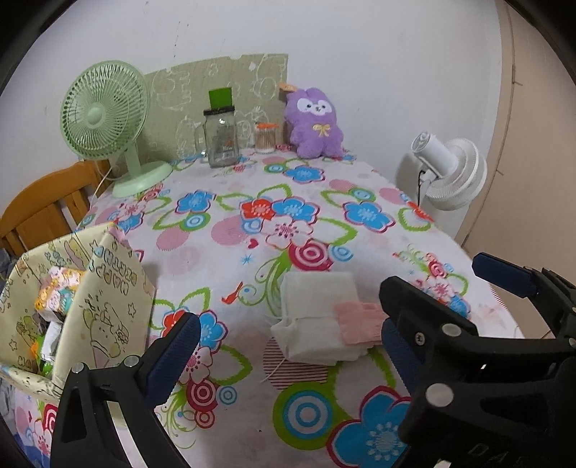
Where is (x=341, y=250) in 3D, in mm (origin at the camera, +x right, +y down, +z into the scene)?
(61, -1, 262)

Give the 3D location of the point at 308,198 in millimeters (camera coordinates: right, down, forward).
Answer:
(30, -87, 354)

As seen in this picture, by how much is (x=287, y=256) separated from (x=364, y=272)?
8.9 cm

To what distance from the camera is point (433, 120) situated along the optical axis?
61.6 centimetres

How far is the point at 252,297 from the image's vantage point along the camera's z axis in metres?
0.214

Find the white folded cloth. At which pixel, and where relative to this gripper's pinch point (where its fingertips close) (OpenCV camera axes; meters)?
[317, 310], offset (0.023, 0.013, 0.047)

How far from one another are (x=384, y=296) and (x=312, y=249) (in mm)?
170

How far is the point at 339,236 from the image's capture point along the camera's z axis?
282 mm

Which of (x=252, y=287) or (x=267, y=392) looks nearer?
(x=267, y=392)

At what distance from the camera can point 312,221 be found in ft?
1.000

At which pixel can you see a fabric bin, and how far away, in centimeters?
(108,288), 12.3 centimeters

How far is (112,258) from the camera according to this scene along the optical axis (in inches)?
5.38

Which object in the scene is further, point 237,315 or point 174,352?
point 237,315

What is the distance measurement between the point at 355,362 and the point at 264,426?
0.296 ft

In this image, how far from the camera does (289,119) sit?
19.27 inches

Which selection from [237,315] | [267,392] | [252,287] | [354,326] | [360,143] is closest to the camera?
[267,392]

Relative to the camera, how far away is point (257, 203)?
34.3 centimetres

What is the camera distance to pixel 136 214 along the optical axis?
335mm

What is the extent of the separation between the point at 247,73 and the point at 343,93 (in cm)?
28.5
